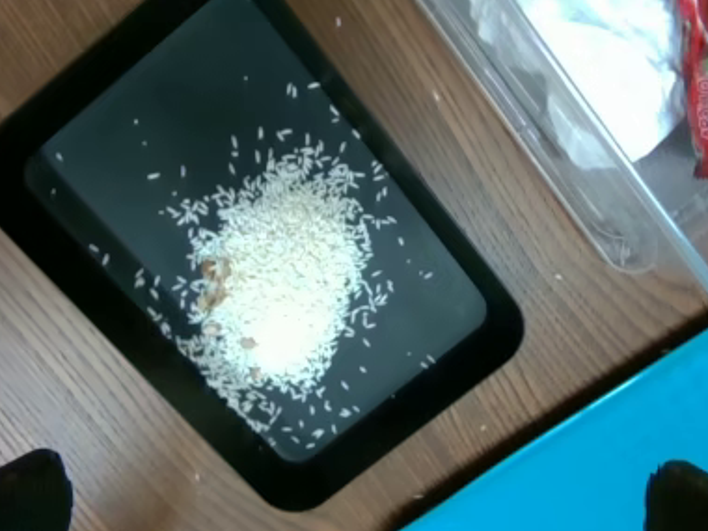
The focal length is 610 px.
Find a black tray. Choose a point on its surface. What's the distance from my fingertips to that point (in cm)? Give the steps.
Where the fingertips would meet: at (357, 485), depth ≈ 9.5 cm
Black tray: at (176, 90), depth ≈ 34.2 cm
Forward = object depth - fingertip depth = 34.2 - 9.5 = 24.7 cm
Right of the fingertips ≈ -10.5 cm
Down from the fingertips ≈ -13.6 cm
Distance = sqrt(forward^2 + right^2 + down^2) = sqrt(24.7^2 + (-10.5)^2 + (-13.6)^2) = 30.1 cm
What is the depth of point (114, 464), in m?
0.386
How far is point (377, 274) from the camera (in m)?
0.373
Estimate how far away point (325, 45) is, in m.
0.343
